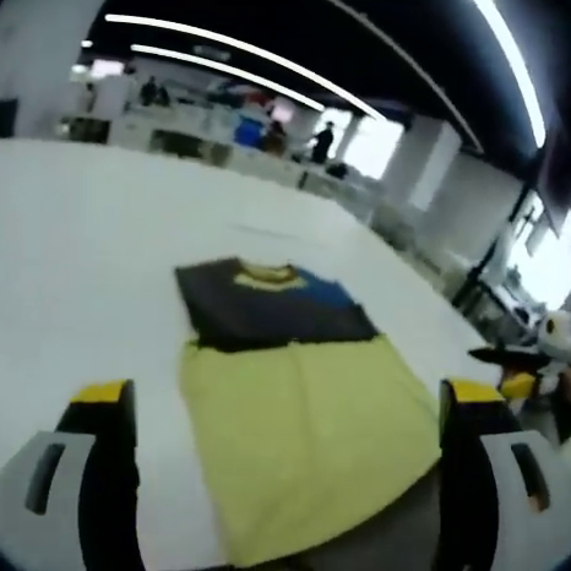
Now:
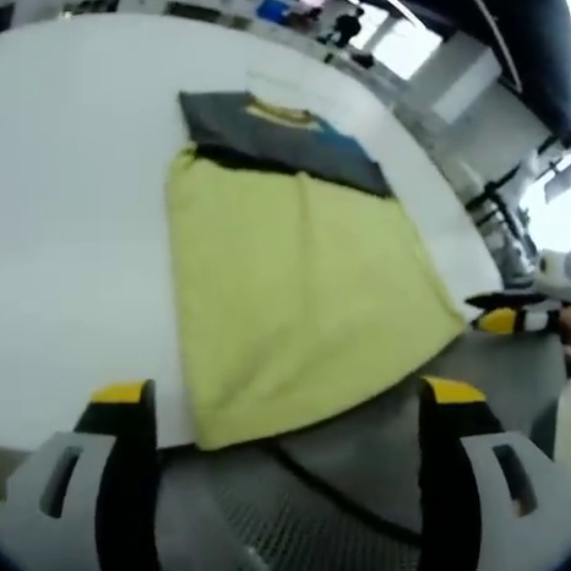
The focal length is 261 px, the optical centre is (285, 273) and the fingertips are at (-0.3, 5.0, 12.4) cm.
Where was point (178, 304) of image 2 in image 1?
[207, 480]
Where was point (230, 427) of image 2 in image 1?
[260, 550]
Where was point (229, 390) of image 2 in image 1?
[255, 525]
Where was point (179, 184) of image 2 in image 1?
[190, 376]
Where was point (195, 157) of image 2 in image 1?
[199, 347]
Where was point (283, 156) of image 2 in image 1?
[274, 329]
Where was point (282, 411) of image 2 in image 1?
[299, 536]
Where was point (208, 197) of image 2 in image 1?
[216, 388]
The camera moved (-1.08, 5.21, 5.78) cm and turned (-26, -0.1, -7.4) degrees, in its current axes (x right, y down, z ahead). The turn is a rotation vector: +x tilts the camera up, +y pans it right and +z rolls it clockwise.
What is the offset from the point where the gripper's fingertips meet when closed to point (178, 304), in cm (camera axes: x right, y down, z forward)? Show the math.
Same point in image 1: (207, 480)
Lens distortion: too large to triangulate
Depth ≈ 15.6 cm
Right of the camera ≈ -6.9 cm
Down from the camera ≈ 2.0 cm
Offset = (right, down, depth) - fingertips = (-6.9, 2.0, 15.6) - (-0.3, 5.0, 12.4) = (-6.6, -3.0, 3.2) cm
Would the fingertips close on that exact spot? no
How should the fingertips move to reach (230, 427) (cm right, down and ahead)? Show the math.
Same point in image 1: (260, 550)
Lens distortion: too large to triangulate
Depth ≈ 13.2 cm
Right of the camera ≈ -3.2 cm
Down from the camera ≈ 9.0 cm
Offset = (right, down, depth) - fingertips = (-3.2, 9.0, 13.2) - (-0.3, 5.0, 12.4) = (-2.9, 4.0, 0.8) cm
Would the fingertips close on that exact spot? no
